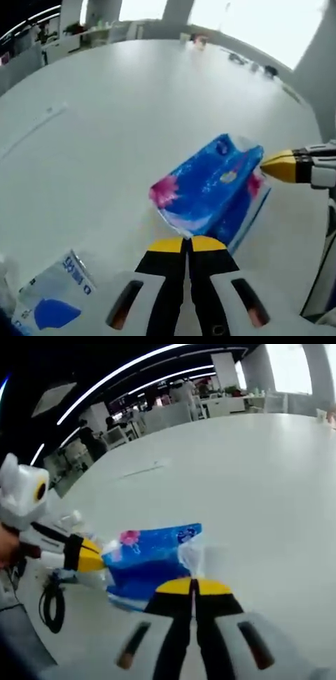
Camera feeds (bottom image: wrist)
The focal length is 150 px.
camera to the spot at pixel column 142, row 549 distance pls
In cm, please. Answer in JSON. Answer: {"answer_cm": 17.4}
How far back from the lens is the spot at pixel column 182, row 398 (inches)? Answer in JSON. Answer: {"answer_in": 75.4}
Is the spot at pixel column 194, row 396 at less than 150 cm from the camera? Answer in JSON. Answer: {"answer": false}
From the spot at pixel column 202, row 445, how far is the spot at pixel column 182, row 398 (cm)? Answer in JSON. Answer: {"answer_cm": 225.1}
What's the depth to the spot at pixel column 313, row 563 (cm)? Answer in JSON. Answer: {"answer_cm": 9.8}
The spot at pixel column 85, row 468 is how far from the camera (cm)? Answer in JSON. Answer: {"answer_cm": 402.8}
